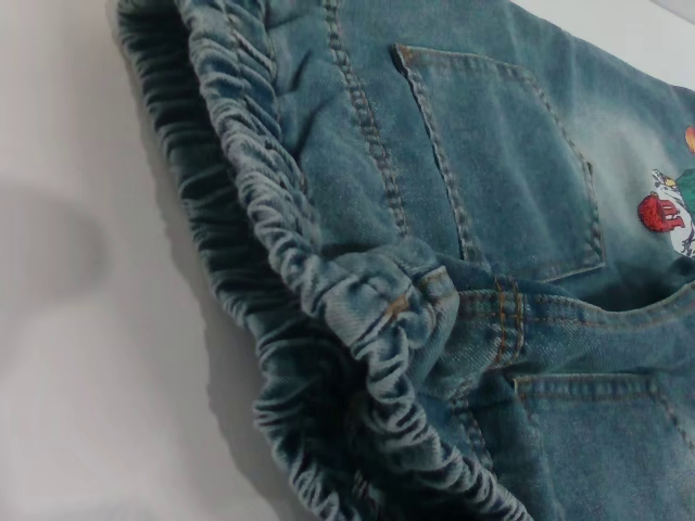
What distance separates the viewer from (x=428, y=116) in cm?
29.1

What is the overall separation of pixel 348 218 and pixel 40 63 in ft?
0.358

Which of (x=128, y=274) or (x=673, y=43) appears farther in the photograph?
(x=673, y=43)

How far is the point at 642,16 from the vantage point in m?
0.540

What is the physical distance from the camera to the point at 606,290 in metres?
0.337

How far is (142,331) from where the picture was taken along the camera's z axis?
19.4cm

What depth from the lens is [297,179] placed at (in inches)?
8.98

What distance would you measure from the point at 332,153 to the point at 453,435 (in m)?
0.109

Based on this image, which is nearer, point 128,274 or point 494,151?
point 128,274

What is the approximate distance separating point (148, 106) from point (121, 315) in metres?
0.072

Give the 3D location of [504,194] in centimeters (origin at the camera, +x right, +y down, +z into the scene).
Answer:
(7.6, -3.3, 30.8)

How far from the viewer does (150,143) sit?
0.719ft

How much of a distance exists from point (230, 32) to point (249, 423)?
5.04 inches

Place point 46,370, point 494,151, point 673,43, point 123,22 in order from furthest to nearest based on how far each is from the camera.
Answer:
point 673,43, point 494,151, point 123,22, point 46,370

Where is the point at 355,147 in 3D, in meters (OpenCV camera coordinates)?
(0.005, -0.045, 0.252)

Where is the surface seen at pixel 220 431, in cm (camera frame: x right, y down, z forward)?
(-3.6, 4.9, 19.7)

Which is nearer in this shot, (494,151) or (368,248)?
(368,248)

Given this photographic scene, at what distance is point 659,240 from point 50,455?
35.3cm

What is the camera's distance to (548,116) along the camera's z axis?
365 mm

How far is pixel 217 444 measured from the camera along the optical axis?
0.638ft

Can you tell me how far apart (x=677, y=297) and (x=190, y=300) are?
0.237m

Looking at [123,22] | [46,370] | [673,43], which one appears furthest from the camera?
[673,43]

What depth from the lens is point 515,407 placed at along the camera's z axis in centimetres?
24.7
